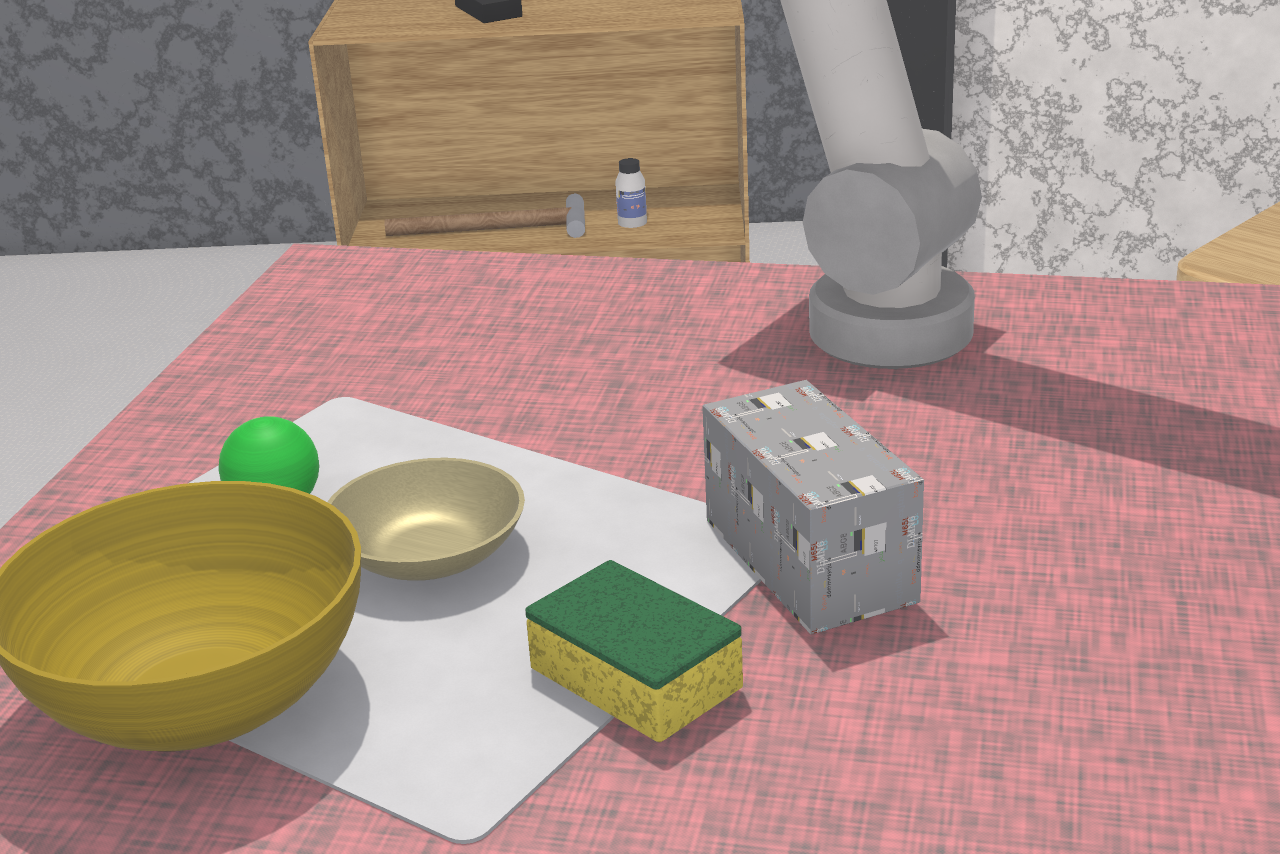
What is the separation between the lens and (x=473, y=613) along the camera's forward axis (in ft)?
3.013

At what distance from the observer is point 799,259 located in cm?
325.1

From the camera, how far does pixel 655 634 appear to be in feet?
2.720

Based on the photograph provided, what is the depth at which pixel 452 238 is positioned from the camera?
2.565 metres

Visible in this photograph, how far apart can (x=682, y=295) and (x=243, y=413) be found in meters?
0.327

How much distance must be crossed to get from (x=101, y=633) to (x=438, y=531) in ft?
0.632

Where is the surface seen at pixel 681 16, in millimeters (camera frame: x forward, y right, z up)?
(2386, 56, 557)

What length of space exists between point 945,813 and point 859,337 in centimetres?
43.8

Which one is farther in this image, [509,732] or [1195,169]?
[1195,169]

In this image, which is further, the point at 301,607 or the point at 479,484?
the point at 479,484

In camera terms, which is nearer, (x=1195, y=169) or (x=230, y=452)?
(x=230, y=452)

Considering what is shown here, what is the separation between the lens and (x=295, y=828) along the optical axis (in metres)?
0.780

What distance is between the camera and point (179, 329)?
10.218 feet

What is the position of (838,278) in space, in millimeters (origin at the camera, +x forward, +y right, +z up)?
(1143, 129, 96)

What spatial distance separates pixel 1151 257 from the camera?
8.408 ft

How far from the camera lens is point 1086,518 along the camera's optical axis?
3.196ft

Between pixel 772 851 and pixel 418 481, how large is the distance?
1.138ft
